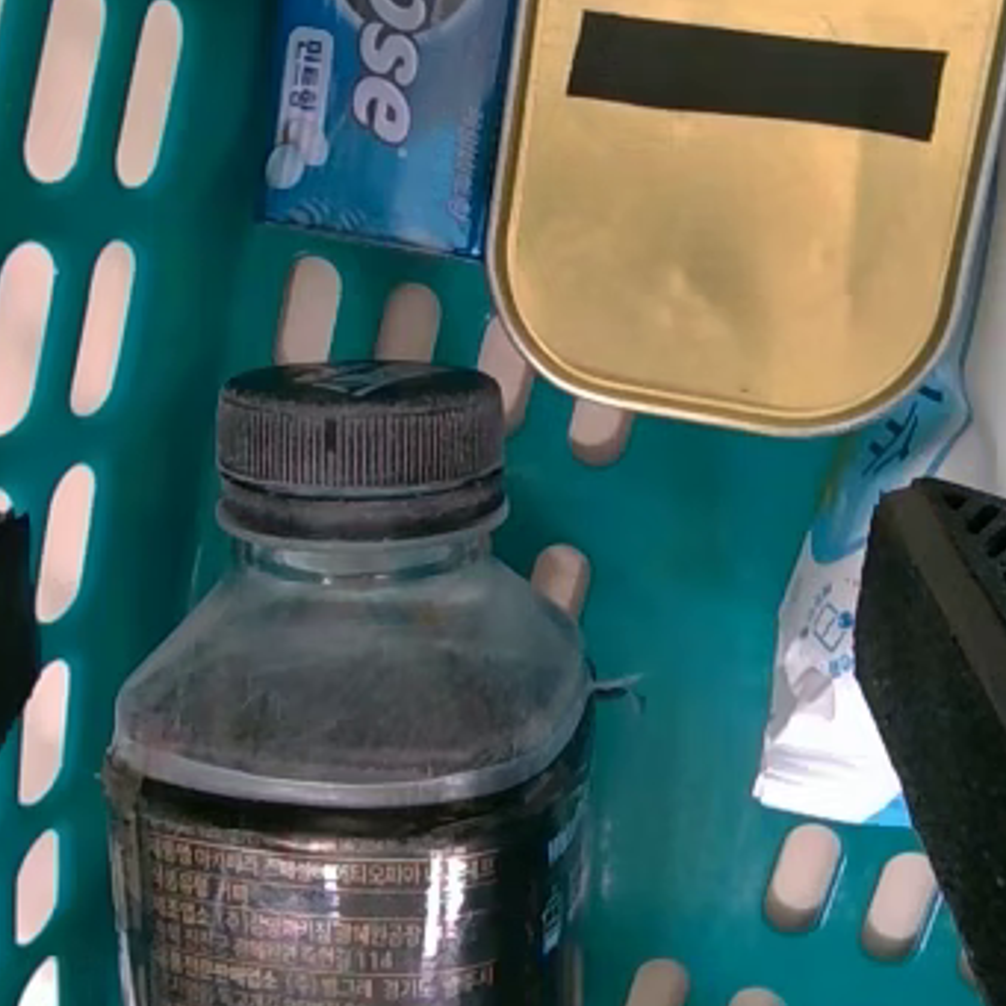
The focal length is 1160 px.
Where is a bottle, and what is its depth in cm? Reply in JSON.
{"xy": [352, 759], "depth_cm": 14.3}
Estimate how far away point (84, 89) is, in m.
0.147
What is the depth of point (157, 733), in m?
0.149
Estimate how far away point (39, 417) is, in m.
0.158
